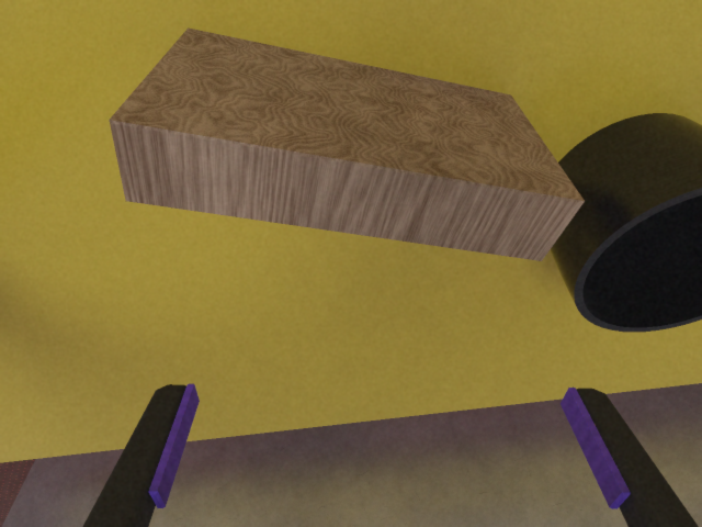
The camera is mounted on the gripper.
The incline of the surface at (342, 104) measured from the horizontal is 90°.
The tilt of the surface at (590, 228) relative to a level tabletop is 89°.
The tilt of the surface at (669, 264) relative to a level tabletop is 87°.
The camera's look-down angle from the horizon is 46°.
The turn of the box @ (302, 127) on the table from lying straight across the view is 11°.
